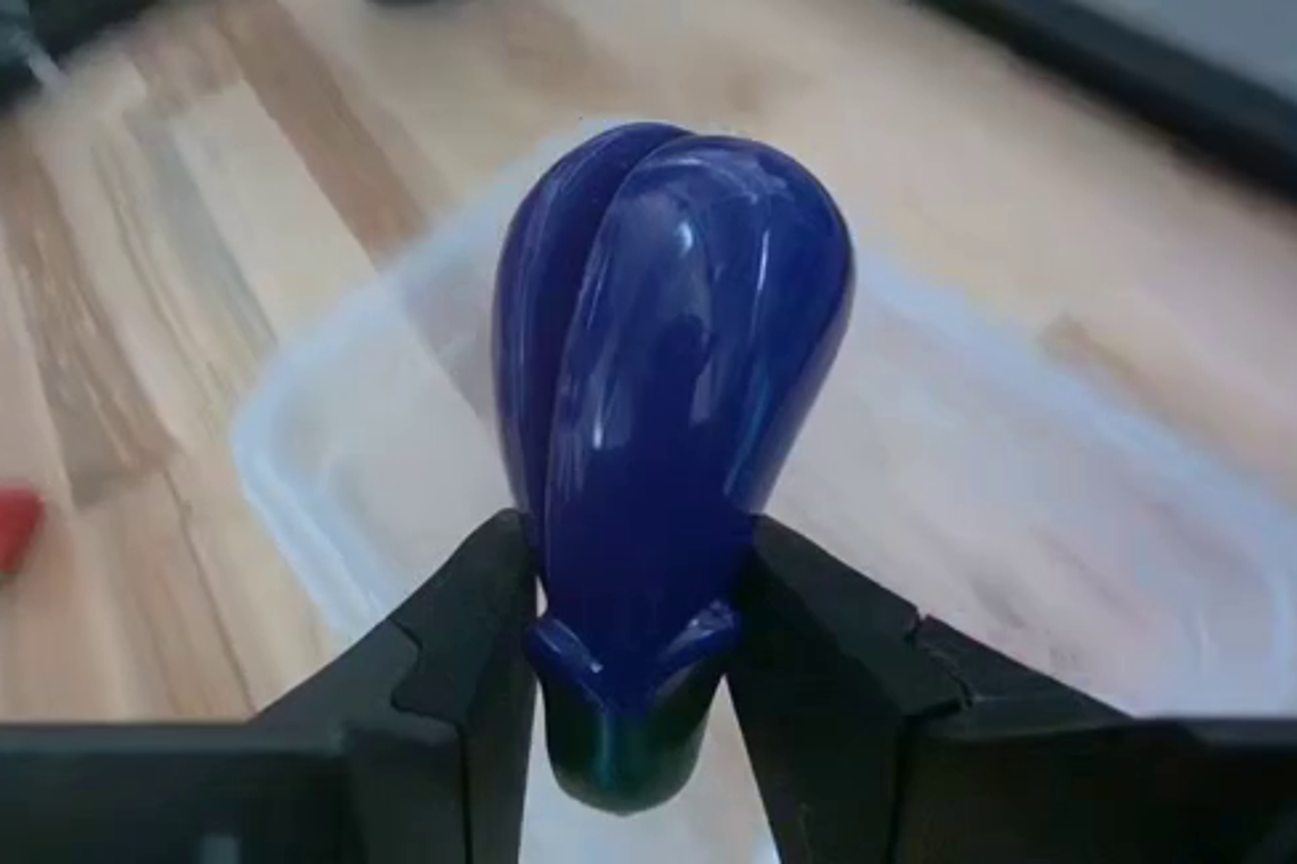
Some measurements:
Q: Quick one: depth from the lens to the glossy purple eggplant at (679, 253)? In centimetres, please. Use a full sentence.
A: The glossy purple eggplant at (679, 253) appears at a camera distance of 8.0 centimetres.
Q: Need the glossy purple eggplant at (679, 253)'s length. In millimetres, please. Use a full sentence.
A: The actual length of the glossy purple eggplant at (679, 253) is close to 56 millimetres.
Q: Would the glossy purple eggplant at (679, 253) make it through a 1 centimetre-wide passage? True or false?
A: false
